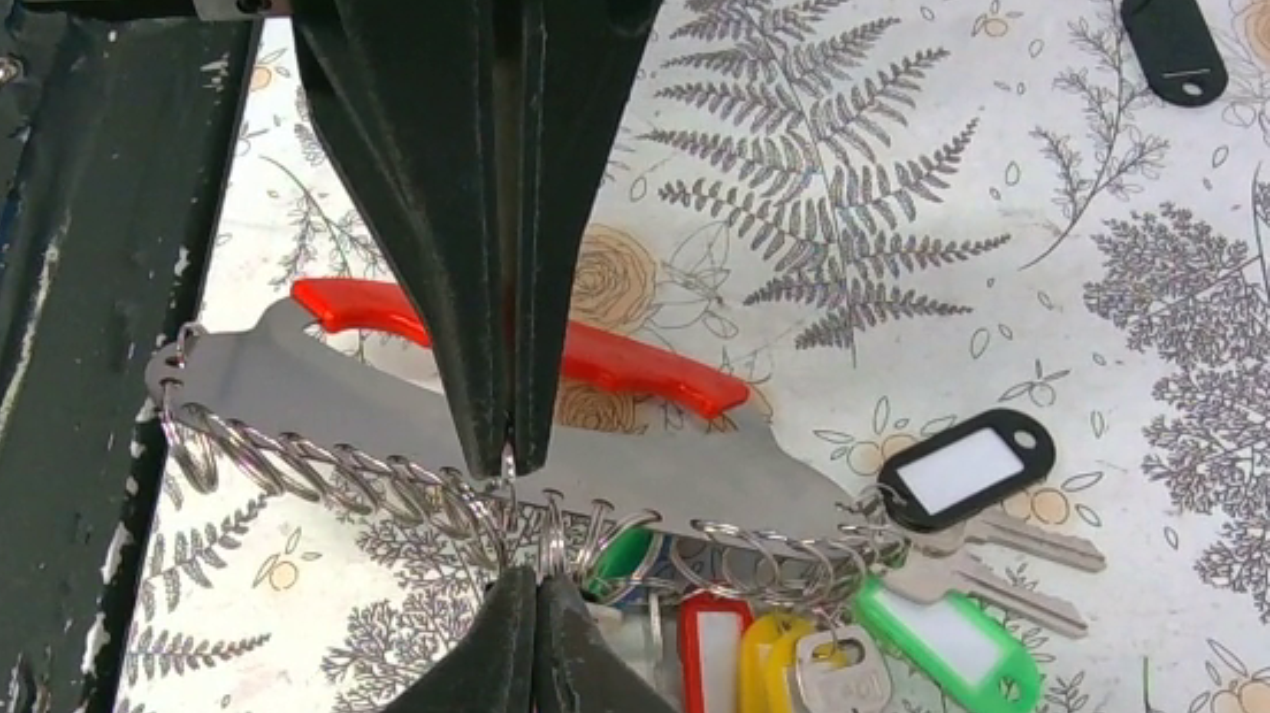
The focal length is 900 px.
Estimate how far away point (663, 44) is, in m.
0.289
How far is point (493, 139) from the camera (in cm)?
12.1
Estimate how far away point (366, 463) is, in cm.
16.1
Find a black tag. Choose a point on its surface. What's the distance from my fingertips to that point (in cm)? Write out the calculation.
Where the fingertips would meet: pixel (537, 597), depth ~ 14.9 cm
Black tag: pixel (1165, 24), depth ~ 27.5 cm
Forward = object depth - fingertip depth = 27.5 - 14.9 = 12.6 cm
Right of the fingertips ~ 19.3 cm
Down from the fingertips ~ -16.1 cm
Distance = sqrt(forward**2 + right**2 + down**2) = sqrt(12.6**2 + 19.3**2 + (-16.1)**2) = 28.1 cm
